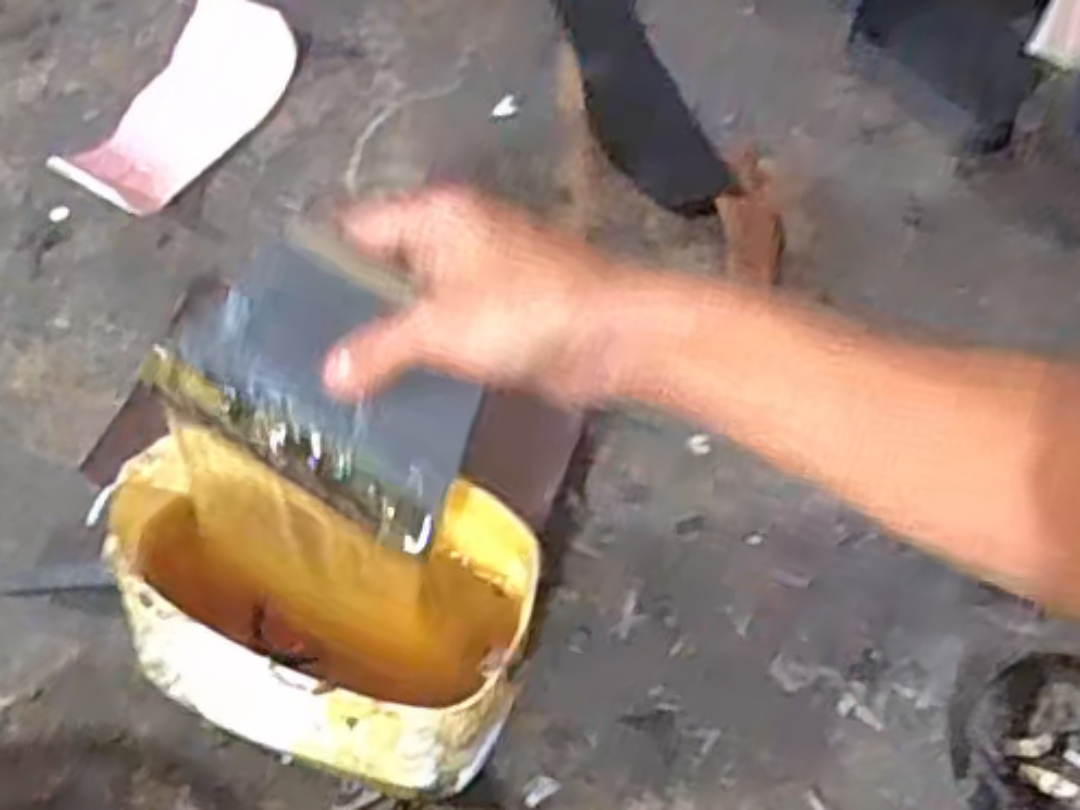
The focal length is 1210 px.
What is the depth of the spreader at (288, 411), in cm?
49.3
